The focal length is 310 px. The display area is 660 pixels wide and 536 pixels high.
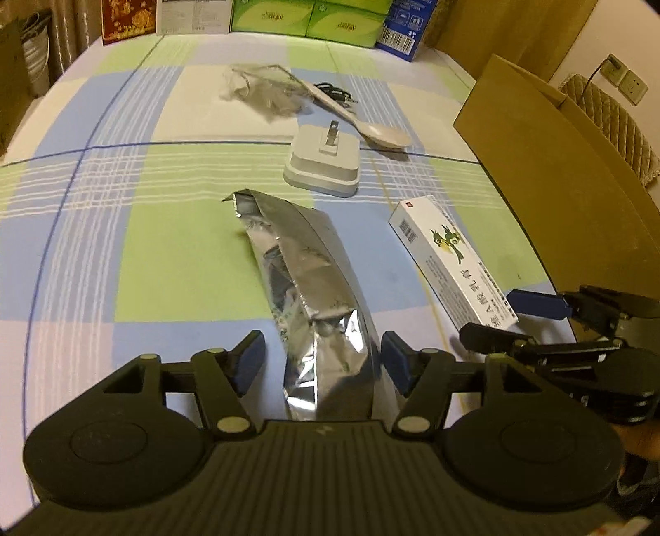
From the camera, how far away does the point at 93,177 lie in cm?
20.5

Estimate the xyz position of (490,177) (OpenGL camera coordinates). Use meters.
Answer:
(0.212, 0.108, -0.342)

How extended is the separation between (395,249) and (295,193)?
9.2 cm

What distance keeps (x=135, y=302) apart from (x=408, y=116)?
0.37 meters

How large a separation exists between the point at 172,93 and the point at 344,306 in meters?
0.32

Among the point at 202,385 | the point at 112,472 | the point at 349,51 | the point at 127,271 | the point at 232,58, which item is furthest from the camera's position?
the point at 349,51

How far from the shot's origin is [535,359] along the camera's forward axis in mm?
129

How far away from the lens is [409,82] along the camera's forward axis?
430 millimetres

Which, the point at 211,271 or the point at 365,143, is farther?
the point at 365,143

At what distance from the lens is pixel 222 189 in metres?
0.23

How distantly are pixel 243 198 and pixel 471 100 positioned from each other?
35.6cm

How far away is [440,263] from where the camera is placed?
210 millimetres

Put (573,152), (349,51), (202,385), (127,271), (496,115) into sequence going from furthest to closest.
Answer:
(349,51), (496,115), (573,152), (127,271), (202,385)

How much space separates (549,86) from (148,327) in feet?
1.86

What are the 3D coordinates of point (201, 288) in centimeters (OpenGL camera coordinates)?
(-7.7, -1.7, -18.4)

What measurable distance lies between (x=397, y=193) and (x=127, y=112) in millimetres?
297

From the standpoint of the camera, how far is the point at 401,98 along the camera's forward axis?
38.7 cm

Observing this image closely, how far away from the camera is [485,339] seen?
0.17 m

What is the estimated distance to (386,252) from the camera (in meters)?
0.23

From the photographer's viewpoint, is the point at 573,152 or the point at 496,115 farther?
the point at 496,115

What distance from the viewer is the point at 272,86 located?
263 millimetres

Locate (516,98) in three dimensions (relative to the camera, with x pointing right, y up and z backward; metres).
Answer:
(0.220, 0.186, -0.265)

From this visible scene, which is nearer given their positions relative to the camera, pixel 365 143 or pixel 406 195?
pixel 406 195
